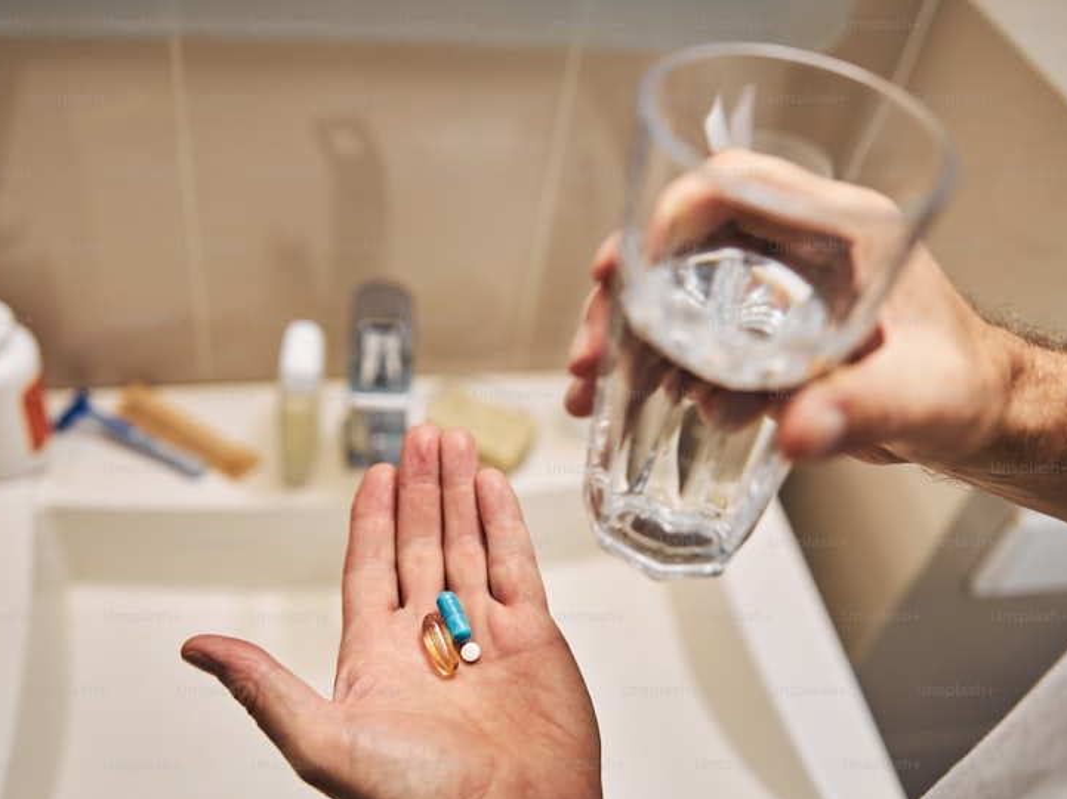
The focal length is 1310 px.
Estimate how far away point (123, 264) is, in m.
0.633
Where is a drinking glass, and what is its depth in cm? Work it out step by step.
Location: (745, 280)
Edge pixels: (634, 564), (829, 58)
Apparent span = sqrt((829 - 634)^2 + (564 - 58)^2) = 542 px
Actual span: about 16.6 cm
Distance = focal length * actual span / apparent span = 1310 * 16.6 / 542 = 40.1 cm
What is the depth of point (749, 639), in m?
0.649
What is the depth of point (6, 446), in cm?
62.5
